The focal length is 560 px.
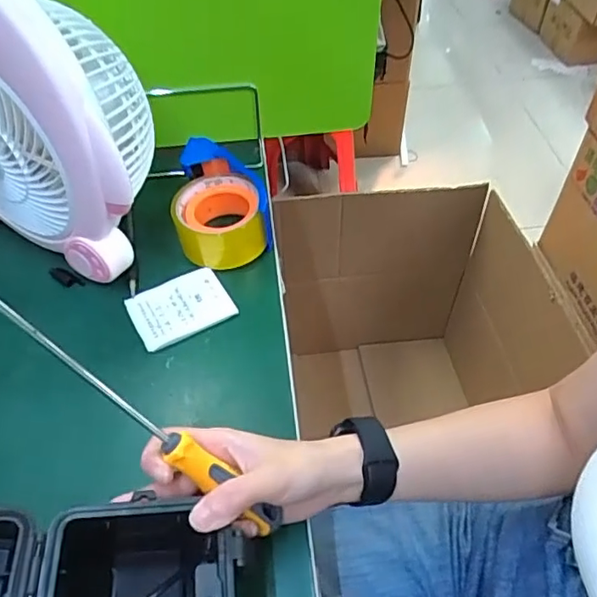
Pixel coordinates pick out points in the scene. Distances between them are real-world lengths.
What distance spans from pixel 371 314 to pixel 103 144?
0.855 meters

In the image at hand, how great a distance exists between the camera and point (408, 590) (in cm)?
47.3

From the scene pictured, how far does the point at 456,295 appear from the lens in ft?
3.855

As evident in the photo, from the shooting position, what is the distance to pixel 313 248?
3.442 feet

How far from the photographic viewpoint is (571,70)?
1805mm

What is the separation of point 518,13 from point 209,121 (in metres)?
1.687

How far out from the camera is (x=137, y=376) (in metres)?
0.470

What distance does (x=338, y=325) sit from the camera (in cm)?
121.9

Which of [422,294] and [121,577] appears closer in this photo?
[121,577]

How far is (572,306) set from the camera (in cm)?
104.6

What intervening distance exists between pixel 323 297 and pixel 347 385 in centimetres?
28.6

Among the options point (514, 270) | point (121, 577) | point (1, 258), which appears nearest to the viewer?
point (121, 577)

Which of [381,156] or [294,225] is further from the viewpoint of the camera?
[381,156]

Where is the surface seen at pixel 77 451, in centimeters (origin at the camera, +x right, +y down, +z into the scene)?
(-18.3, 12.6, 46.0)

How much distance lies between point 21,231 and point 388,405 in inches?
39.64

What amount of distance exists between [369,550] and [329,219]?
627mm

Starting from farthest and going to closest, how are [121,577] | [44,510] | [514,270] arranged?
[514,270] > [44,510] > [121,577]

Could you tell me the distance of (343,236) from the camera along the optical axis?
1.013 meters

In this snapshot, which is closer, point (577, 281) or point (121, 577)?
point (121, 577)

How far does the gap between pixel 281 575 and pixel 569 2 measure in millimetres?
2034

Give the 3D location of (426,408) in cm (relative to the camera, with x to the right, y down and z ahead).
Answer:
(31.7, 27.1, 137.3)

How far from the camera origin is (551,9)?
72.67 inches

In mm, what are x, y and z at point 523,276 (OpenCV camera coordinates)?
(461, -44, 1140)
